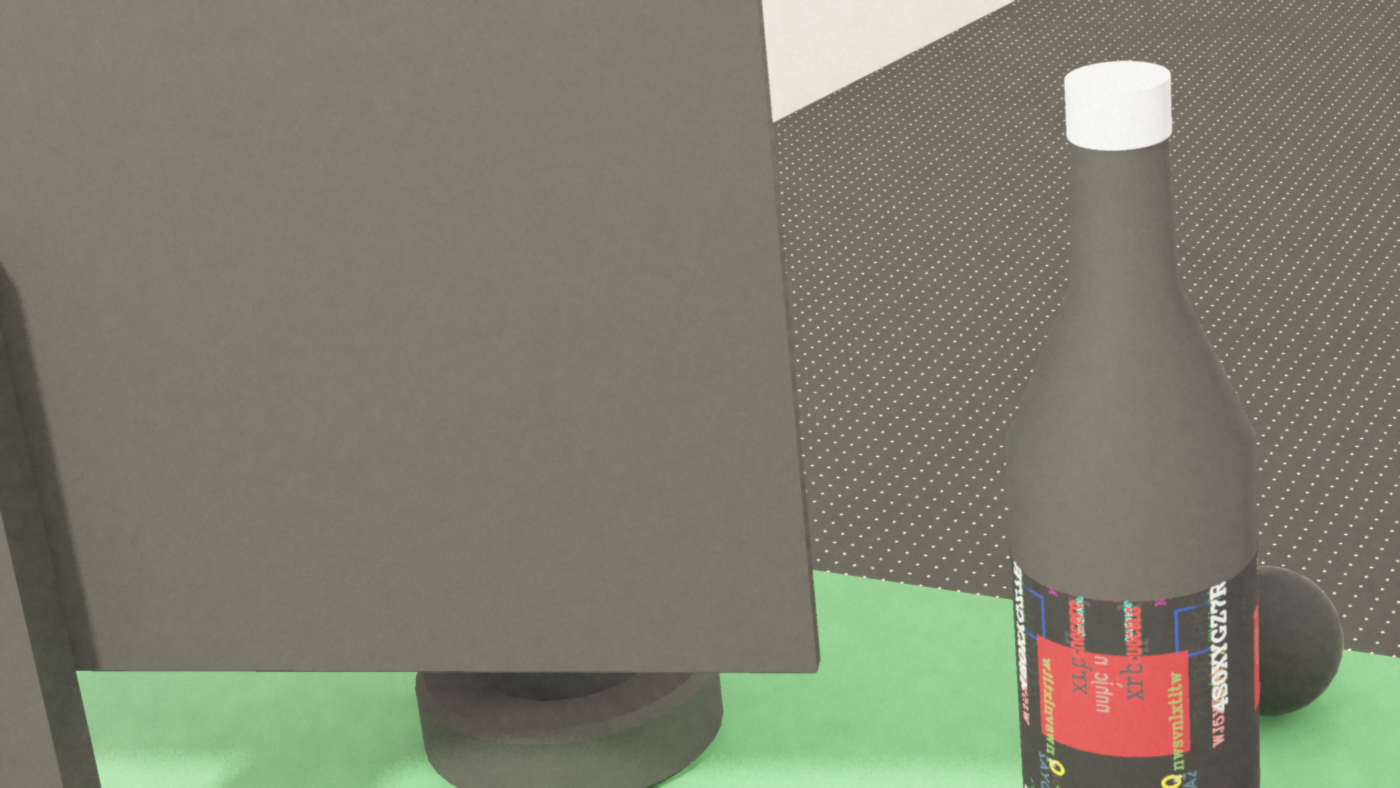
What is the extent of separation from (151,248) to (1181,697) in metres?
0.340

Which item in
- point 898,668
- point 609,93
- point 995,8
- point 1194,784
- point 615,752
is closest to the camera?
point 609,93

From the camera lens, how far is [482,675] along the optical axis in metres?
1.000

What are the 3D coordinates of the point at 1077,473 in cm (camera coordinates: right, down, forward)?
(11.1, 2.3, 76.3)

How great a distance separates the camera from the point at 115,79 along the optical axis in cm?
75.8

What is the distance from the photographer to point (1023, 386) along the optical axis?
3.629 m

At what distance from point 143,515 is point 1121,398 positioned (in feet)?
1.010

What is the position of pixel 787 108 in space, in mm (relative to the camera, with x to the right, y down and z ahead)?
(165, -539, 4883)

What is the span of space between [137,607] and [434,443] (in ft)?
0.399

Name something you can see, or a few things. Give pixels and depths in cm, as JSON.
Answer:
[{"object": "bottle", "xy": [1131, 489], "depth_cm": 75.7}]

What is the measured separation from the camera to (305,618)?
82.4 cm

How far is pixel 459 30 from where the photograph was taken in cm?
73.4

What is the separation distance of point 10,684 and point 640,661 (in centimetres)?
20.1

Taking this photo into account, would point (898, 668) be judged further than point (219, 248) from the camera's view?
Yes

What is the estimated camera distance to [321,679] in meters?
1.088

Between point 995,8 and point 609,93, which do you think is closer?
point 609,93

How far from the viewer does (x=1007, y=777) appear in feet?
3.176

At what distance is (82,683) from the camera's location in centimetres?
110.5
